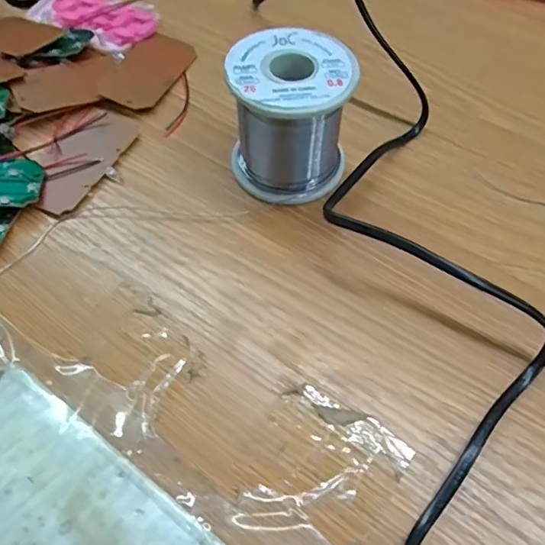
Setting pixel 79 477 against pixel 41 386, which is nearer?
pixel 79 477

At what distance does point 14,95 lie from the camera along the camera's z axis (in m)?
0.31

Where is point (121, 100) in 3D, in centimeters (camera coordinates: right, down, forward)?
(-9.2, -10.5, 32.3)

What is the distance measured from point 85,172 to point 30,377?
11.8 cm

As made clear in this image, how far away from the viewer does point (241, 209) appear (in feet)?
0.93

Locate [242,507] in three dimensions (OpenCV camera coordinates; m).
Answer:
(-0.011, 0.089, 0.201)

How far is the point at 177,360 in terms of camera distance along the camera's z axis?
236 mm

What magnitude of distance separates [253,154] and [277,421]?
0.14 meters

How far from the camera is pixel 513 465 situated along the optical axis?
212 mm

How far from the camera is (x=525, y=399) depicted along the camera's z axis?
0.23 metres

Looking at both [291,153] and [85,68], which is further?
[85,68]

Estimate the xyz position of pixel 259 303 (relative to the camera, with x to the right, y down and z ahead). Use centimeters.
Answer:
(-0.6, 1.5, 25.1)

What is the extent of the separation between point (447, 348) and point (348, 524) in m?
0.09

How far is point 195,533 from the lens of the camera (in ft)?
0.63

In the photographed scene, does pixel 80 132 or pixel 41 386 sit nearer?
pixel 41 386

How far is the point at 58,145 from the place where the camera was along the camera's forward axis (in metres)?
0.30

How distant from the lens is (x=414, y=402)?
225 millimetres

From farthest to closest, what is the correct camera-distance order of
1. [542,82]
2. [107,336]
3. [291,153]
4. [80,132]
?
[542,82] > [80,132] > [291,153] > [107,336]

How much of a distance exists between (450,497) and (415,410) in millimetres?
36

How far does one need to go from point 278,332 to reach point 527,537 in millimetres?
126

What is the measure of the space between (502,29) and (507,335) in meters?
0.25

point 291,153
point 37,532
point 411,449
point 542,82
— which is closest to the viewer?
point 37,532

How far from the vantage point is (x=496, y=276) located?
0.854 feet
